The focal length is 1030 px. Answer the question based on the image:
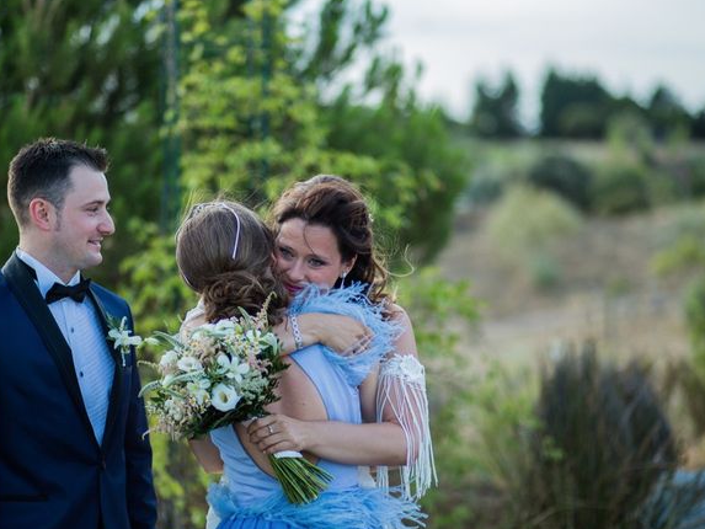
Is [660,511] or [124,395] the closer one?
[124,395]

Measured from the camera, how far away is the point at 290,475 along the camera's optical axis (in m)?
2.74

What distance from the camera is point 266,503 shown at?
9.40ft

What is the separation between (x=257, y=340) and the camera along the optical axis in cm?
253

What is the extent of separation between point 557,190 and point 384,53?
21.5 m

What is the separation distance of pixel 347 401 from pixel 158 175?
166 inches

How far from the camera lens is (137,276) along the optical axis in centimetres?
552

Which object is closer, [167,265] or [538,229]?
[167,265]

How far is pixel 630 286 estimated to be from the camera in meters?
20.8

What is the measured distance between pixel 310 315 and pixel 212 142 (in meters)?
4.13

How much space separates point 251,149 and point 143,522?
11.3 feet

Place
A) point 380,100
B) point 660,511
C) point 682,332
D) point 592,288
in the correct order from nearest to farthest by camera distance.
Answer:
point 660,511
point 380,100
point 682,332
point 592,288

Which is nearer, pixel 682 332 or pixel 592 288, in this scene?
pixel 682 332

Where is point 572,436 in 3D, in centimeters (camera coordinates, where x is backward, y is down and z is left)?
(-540, 90, -116)

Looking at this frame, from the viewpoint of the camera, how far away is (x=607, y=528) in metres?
5.07

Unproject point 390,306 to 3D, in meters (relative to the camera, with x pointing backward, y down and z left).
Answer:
(-3.05, 0.13, -0.11)

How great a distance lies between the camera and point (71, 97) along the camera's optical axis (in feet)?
21.5

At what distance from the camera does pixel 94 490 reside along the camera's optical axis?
2695 millimetres

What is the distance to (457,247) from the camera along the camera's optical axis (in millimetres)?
25889

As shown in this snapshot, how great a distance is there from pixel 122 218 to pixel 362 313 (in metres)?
3.62

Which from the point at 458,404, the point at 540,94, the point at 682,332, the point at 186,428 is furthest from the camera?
the point at 540,94

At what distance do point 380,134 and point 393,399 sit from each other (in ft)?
17.5

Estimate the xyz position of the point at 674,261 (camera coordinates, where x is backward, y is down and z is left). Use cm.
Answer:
(-2093, -6, -654)
